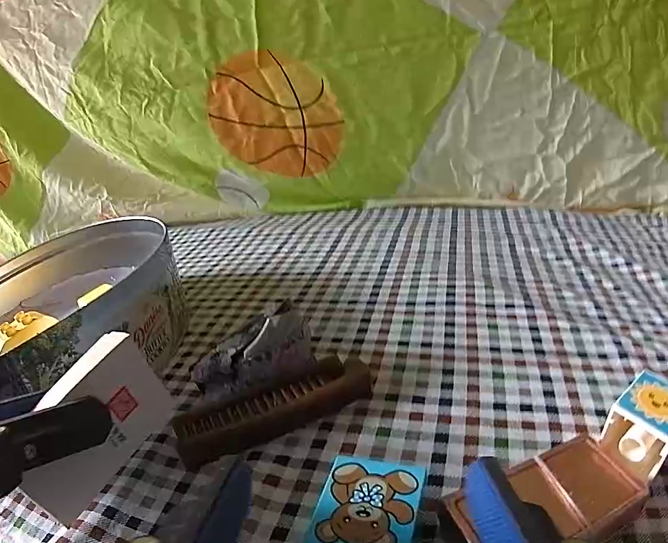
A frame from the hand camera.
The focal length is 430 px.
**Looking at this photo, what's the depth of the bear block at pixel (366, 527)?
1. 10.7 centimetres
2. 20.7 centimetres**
1. 10.7 centimetres

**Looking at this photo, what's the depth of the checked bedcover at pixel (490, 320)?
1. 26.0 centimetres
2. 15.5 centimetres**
1. 26.0 centimetres

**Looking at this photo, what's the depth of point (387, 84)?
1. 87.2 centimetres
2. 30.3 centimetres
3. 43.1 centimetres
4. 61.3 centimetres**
3. 43.1 centimetres

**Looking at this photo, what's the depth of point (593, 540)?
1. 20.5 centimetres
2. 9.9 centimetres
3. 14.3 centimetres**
2. 9.9 centimetres

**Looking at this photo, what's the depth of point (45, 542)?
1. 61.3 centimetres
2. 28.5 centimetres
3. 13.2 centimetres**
3. 13.2 centimetres

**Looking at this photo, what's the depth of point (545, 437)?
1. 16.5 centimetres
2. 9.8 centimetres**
1. 16.5 centimetres

